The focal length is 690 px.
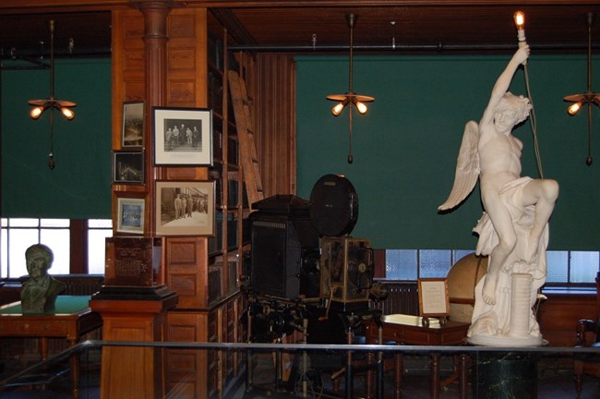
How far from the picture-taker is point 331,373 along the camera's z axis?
421 cm

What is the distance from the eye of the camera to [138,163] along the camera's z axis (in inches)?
224

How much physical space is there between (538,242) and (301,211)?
205 cm

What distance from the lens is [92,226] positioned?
334 inches

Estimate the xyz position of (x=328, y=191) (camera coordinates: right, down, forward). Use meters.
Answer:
(0.23, -0.07, 5.77)

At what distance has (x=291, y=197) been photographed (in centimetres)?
630

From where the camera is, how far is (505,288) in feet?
17.2

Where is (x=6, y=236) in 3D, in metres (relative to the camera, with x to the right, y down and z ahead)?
(-3.61, 0.46, 8.56)

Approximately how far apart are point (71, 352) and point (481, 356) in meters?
2.10

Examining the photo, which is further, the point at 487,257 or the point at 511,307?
the point at 487,257

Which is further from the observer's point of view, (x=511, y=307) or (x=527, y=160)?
(x=527, y=160)

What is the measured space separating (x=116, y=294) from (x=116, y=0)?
7.74ft

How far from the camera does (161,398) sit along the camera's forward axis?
13.1 ft

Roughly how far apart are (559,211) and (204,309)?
4264 mm

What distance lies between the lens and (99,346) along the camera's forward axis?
3.60 metres

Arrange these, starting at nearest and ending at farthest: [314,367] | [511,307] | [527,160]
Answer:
[314,367] < [511,307] < [527,160]

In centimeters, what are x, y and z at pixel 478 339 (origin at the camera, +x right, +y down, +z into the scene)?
(132, 104, 514)

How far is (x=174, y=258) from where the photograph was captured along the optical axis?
232 inches

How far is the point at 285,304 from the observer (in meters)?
6.02

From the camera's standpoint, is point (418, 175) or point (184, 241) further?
point (418, 175)

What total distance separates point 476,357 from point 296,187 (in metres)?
4.57

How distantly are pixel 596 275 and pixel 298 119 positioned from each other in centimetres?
375

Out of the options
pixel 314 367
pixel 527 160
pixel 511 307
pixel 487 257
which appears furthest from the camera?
pixel 527 160
